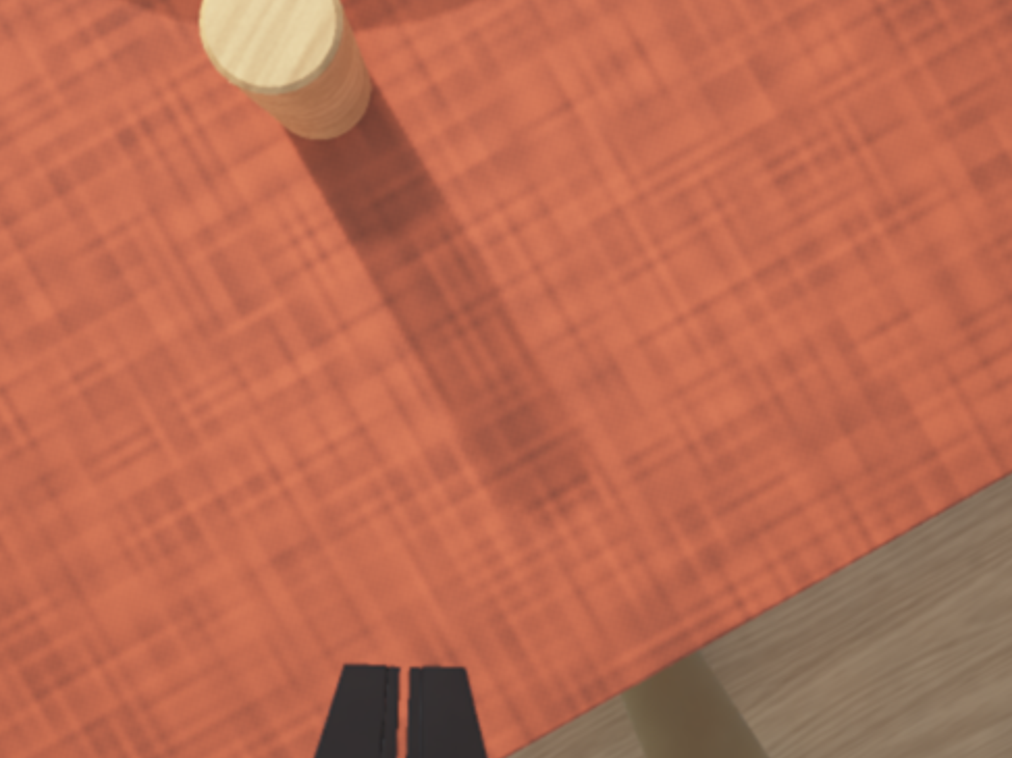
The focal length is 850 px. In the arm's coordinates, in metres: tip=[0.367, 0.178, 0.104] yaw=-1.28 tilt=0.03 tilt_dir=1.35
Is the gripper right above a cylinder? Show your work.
Cylinder: pixel (285, 42)
Going straight down, the gripper lands at: (424, 474)
Offset right in the image ≈ -0.028 m
Offset up in the image ≈ 0.097 m
Image right, in the arm's axes = (cos(yaw), sin(yaw)) = (cos(-1.28), sin(-1.28)) = (0.287, -0.958)
Image up, in the arm's axes = (-sin(yaw), cos(yaw)) = (0.958, 0.287)
Move = offset right * image right + offset up * image up = -0.028 * (0.287, -0.958) + 0.097 * (0.958, 0.287) = (0.085, 0.055) m
New position = tip + move = (0.367, 0.178) + (0.085, 0.055) = (0.452, 0.233) m
Distance to move = sqrt(0.085^2 + 0.055^2) = 0.101 m
Lined up (within 0.02 m)? 0.101 >= 0.02, so no
